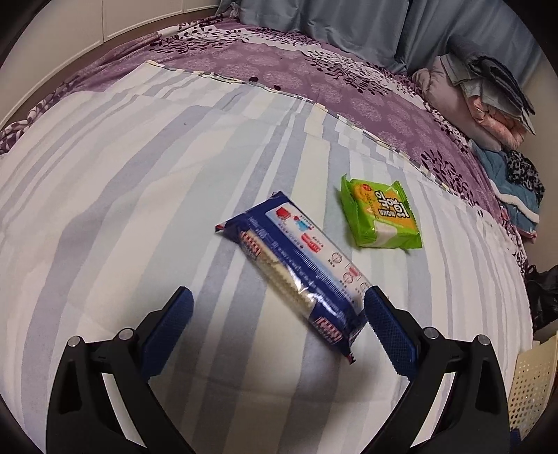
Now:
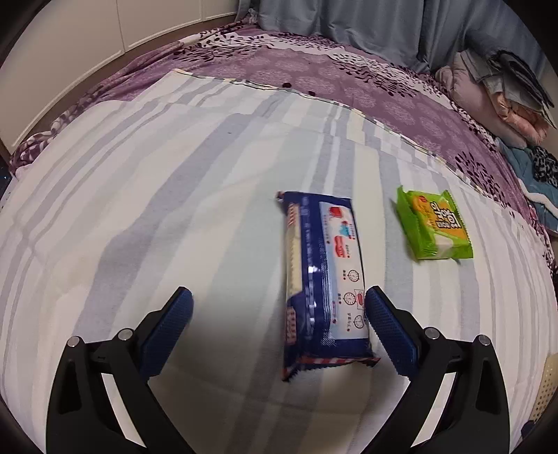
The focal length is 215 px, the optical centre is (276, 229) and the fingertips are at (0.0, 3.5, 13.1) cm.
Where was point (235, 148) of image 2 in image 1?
[187, 137]
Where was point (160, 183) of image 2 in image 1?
[117, 169]
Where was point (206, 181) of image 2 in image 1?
[156, 167]
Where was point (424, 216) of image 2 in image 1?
[365, 204]
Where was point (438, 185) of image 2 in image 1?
[392, 177]
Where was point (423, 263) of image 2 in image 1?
[365, 251]
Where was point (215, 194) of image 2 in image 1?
[162, 179]
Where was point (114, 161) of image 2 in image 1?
[81, 148]
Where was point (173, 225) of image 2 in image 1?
[122, 207]
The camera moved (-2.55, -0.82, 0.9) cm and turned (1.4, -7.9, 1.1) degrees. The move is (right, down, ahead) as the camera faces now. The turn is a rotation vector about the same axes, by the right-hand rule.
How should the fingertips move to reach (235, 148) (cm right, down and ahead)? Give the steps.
In image 1: (187, 137)
Lens distortion: too large to triangulate
Depth by eye ~ 20.0 cm
Right of the camera ~ -4.1 cm
Down from the camera ~ -8.0 cm
Offset = (right, down, depth) - fingertips = (-4.1, -8.0, 20.0) - (0.0, 3.5, 13.1) = (-4.1, -11.5, 6.9) cm
If I closed now, would that point be between the fingertips? no
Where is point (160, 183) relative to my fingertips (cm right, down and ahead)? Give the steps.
In image 1: (117, 169)
Lens distortion: too large to triangulate
Depth by eye ~ 16.2 cm
Right of the camera ~ -9.9 cm
Down from the camera ~ -3.9 cm
Offset = (right, down, depth) - fingertips = (-9.9, -3.9, 16.2) - (0.0, 3.5, 13.1) = (-9.9, -7.4, 3.1) cm
If I closed now, would that point be between the fingertips? no
